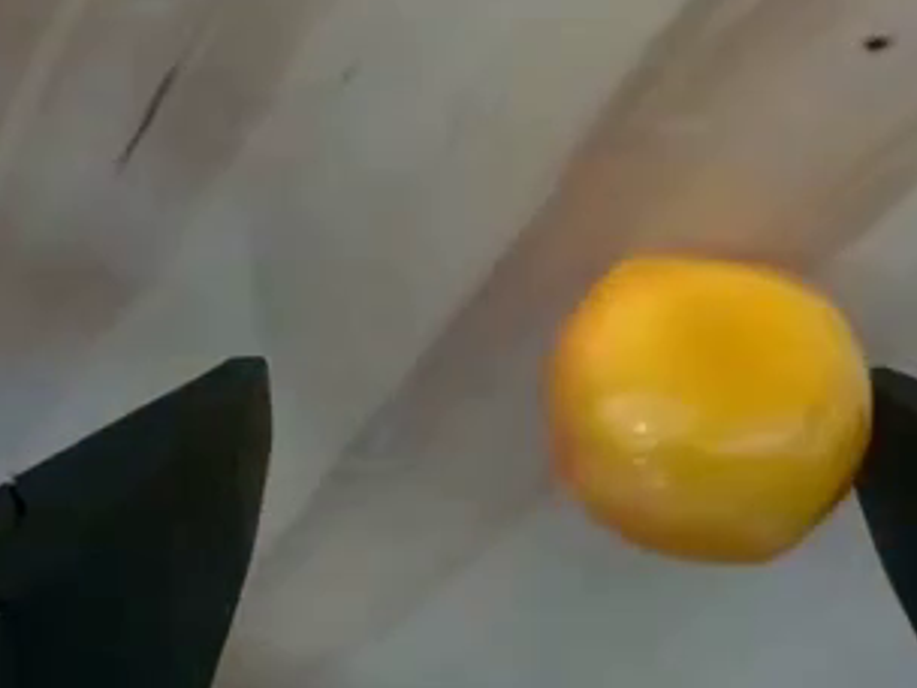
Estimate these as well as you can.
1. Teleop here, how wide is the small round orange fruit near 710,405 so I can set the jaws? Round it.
Maybe 3 centimetres.
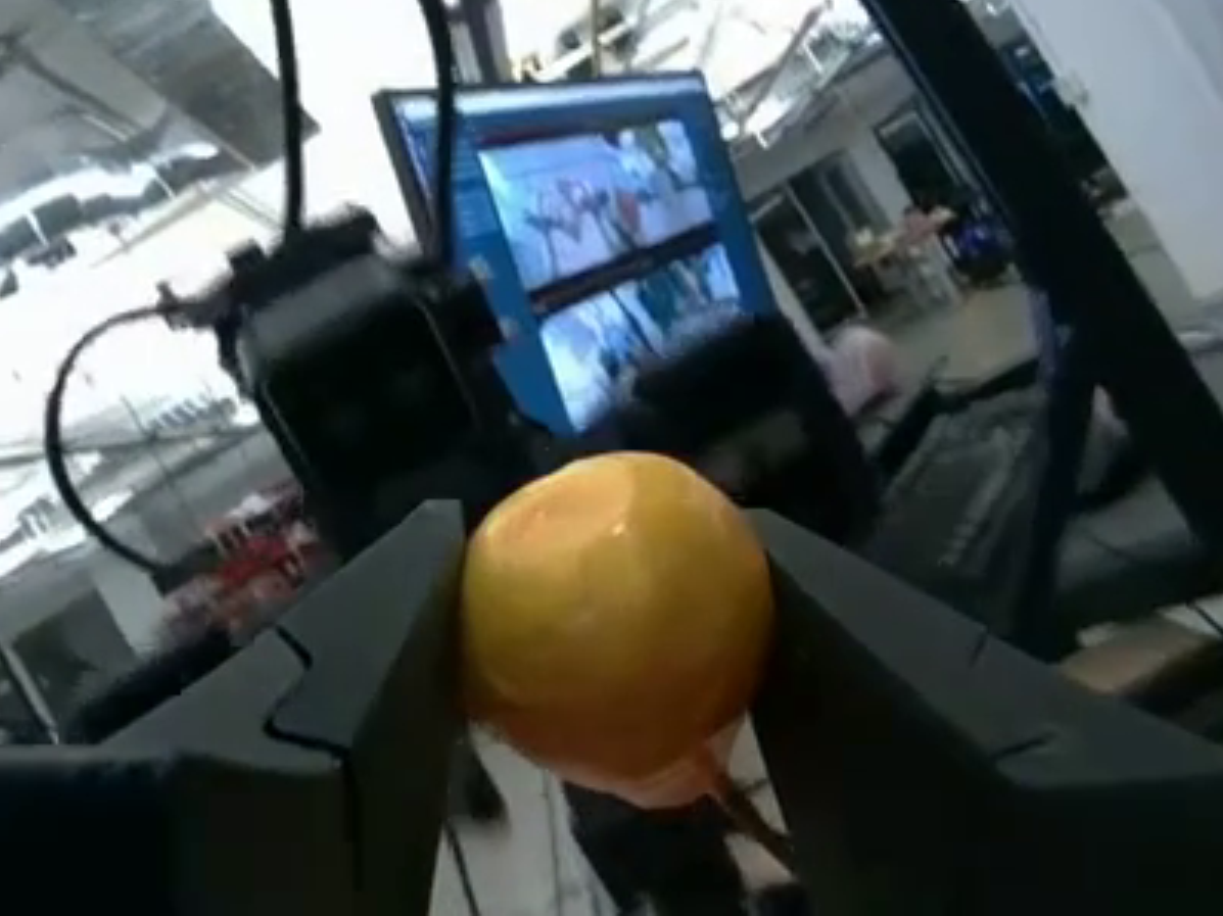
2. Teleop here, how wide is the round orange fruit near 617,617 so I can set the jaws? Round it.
Maybe 3 centimetres.
